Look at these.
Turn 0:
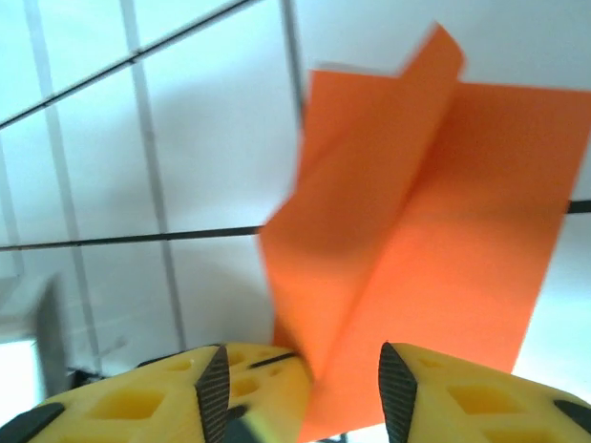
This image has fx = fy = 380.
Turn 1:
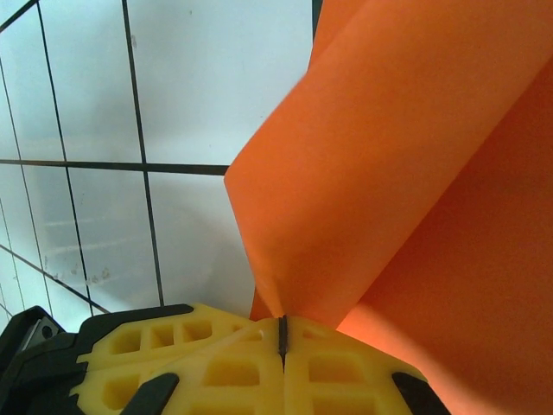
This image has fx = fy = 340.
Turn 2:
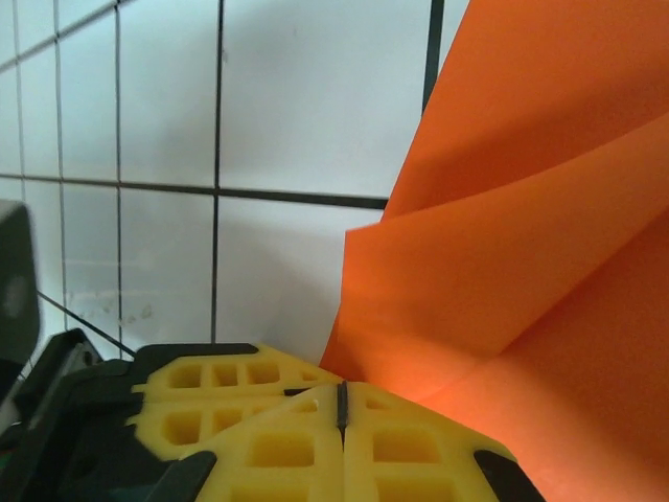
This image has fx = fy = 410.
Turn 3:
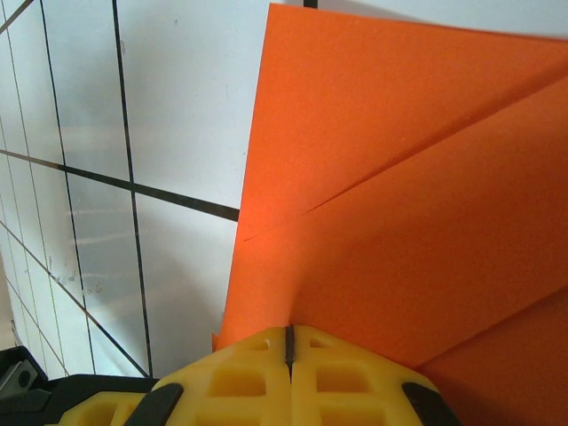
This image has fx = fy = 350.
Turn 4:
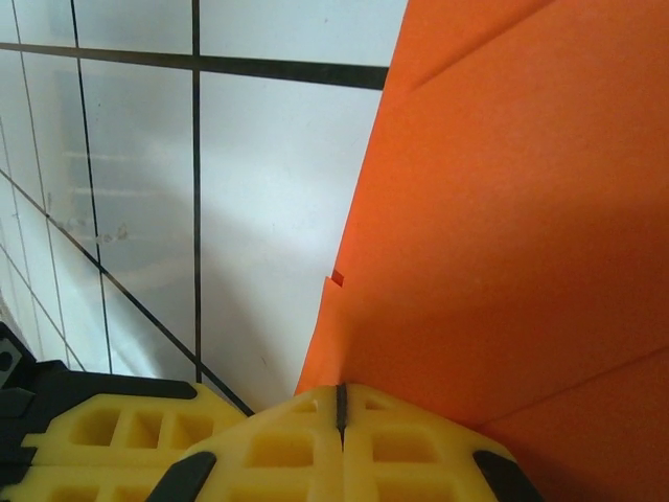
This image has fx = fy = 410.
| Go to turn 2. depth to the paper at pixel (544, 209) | 83 millimeters. |
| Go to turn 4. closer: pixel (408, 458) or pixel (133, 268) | Pixel (408, 458). |
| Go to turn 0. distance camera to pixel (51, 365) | 128 millimeters. |
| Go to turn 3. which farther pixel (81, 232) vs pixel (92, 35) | Pixel (81, 232). |
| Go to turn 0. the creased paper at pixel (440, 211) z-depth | 132 millimeters. |
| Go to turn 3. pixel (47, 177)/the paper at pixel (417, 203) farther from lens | Pixel (47, 177). |
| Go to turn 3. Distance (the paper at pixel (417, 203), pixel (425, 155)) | 9 millimeters. |
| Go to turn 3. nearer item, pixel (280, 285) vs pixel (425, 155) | Pixel (425, 155). |
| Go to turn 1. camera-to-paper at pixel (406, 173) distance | 81 millimeters. |
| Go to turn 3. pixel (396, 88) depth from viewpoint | 62 millimeters. |
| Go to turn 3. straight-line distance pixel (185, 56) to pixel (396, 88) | 74 millimeters. |
